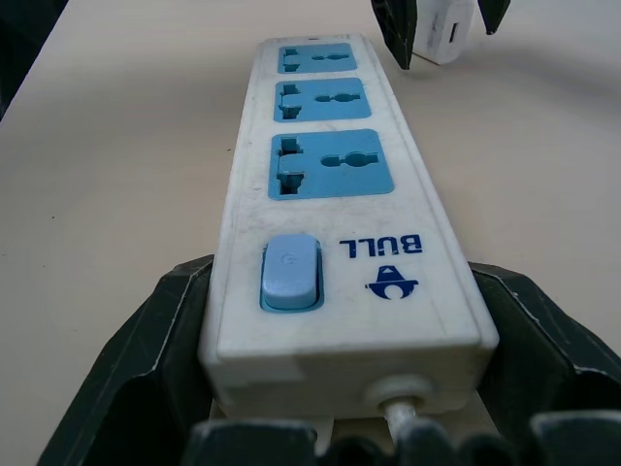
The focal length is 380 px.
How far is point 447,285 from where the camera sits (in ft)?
0.235

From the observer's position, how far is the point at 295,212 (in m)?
0.088

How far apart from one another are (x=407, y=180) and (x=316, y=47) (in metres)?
0.103

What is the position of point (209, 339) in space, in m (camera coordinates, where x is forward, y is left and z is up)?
(0.066, 0.017, -0.018)

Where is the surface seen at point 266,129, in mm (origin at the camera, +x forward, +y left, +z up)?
(119, 12, 32)

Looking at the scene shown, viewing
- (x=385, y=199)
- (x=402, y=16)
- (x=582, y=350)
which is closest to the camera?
(x=582, y=350)

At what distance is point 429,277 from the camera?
7.3cm

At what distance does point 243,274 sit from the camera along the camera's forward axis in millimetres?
75

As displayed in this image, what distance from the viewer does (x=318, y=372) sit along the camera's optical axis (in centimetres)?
6.8

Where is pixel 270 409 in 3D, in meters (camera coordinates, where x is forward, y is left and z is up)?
(0.076, 0.007, -0.035)

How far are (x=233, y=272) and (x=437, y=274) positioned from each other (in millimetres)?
40

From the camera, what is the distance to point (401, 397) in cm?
7.3

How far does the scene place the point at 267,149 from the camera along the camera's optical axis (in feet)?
0.364

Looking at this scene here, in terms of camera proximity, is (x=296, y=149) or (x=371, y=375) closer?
(x=371, y=375)

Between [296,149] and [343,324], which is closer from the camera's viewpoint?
[343,324]

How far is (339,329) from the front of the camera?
0.219ft

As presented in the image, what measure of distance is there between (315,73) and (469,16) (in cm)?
11.7

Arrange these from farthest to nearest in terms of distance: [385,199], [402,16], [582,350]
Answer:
[402,16], [385,199], [582,350]

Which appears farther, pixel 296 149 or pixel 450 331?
pixel 296 149

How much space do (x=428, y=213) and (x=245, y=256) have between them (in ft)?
0.137

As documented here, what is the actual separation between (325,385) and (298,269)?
0.022 metres

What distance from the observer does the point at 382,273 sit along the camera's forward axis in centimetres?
7.5
